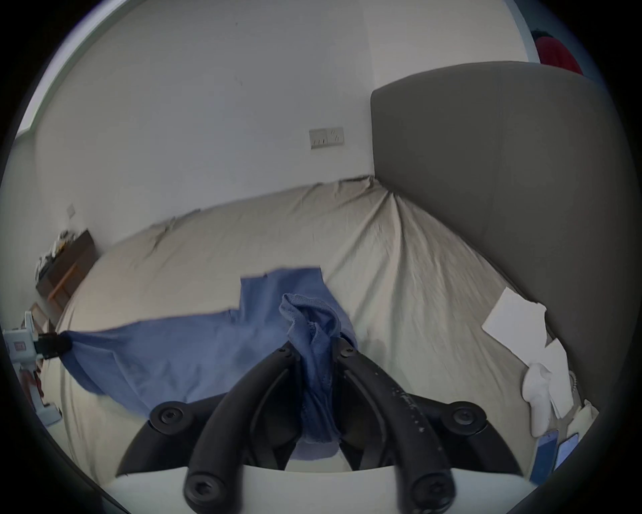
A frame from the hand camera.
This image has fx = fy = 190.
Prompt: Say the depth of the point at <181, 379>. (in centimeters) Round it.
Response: Somewhere near 21 cm.

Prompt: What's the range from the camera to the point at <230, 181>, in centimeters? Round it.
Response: About 90 cm from the camera.

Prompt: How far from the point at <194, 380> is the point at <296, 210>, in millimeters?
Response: That's roughly 638 mm.

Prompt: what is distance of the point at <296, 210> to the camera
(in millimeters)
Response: Maybe 719 mm.

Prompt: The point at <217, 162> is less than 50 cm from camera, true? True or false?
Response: false

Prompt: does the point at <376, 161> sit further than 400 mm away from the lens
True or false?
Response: true

